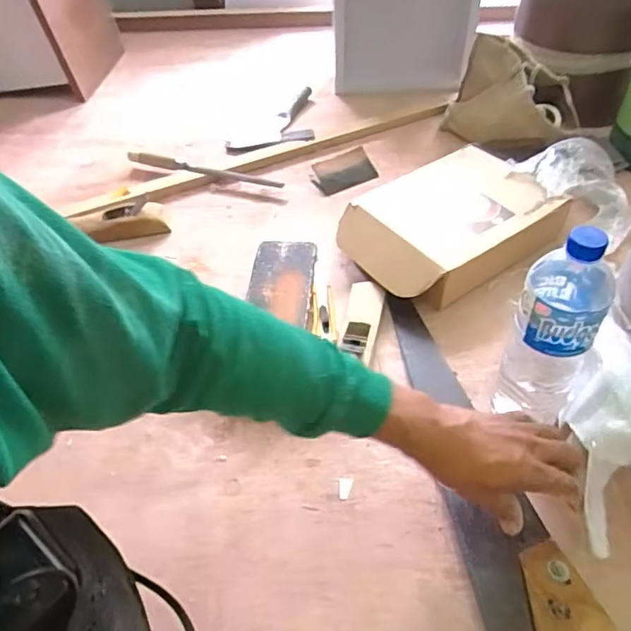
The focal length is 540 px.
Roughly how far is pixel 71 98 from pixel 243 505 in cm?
107.9

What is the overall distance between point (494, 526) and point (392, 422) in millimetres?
192

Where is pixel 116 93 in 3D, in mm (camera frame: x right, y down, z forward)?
(-476, -530, 1281)

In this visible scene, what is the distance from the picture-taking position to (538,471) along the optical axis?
1.503 ft

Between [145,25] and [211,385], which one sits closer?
[211,385]

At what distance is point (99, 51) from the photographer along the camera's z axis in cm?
127.5

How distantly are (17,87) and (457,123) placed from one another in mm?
989

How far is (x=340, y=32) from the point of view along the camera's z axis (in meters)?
1.515

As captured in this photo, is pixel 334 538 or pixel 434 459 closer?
pixel 434 459

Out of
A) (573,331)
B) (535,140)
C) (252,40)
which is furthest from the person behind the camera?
(252,40)

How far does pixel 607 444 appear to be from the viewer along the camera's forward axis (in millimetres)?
497

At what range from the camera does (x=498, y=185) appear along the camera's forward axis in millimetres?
804

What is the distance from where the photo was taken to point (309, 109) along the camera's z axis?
1137 millimetres

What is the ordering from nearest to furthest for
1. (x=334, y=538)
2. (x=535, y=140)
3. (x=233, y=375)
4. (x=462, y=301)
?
(x=233, y=375) < (x=334, y=538) < (x=462, y=301) < (x=535, y=140)

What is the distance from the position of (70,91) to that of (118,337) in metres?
1.183

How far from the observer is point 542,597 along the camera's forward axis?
48.8cm

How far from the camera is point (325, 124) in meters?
1.086

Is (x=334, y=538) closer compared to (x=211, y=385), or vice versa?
(x=211, y=385)

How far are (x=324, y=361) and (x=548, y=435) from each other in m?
0.225

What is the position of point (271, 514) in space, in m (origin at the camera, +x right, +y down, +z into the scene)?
(-0.047, 0.211, 0.570)

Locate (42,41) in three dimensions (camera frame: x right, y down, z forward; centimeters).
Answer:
(-57.5, -57.6, 113.0)

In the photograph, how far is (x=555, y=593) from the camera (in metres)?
0.487

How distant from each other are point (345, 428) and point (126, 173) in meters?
0.782
